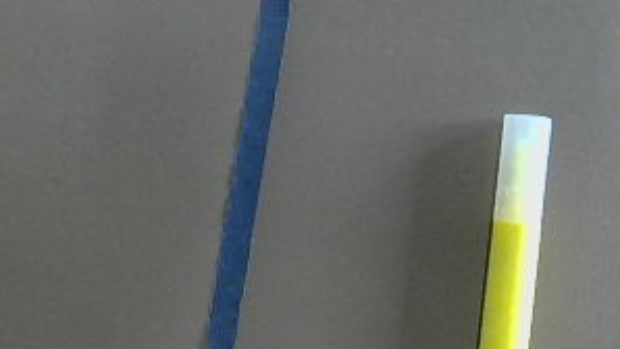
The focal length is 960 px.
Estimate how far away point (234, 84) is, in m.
0.324
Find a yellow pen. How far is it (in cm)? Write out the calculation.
Position in the image: (506, 320)
Edges: (481, 315), (531, 321)
Span in the image = √((531 - 481)² + (321 - 315)²) = 50 px
Actual span ≈ 1.6 cm
Depth = focal length × actual span / span in the image = 960 × 1.6 / 50 = 30.7 cm
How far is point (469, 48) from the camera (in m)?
0.327
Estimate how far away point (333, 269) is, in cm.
32.4
